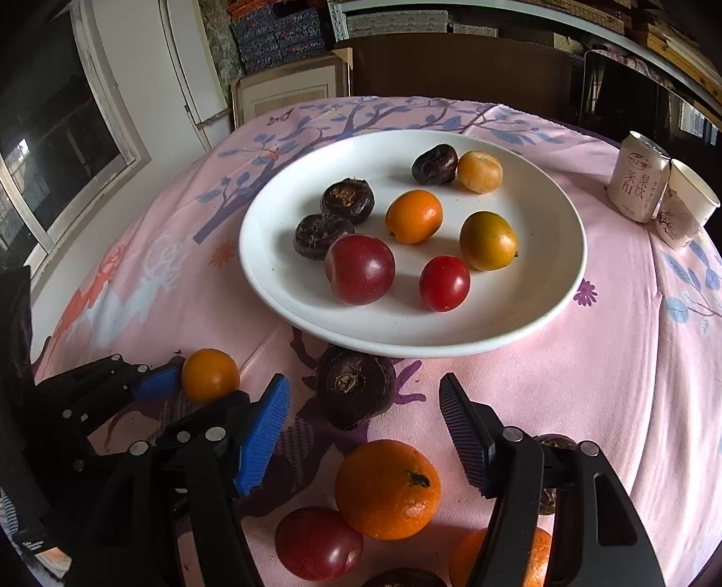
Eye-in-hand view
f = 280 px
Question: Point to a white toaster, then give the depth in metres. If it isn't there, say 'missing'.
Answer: missing

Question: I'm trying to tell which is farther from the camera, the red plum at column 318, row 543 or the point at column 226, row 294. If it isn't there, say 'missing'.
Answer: The point at column 226, row 294 lies farther out.

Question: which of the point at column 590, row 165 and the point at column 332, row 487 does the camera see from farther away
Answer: It would be the point at column 590, row 165.

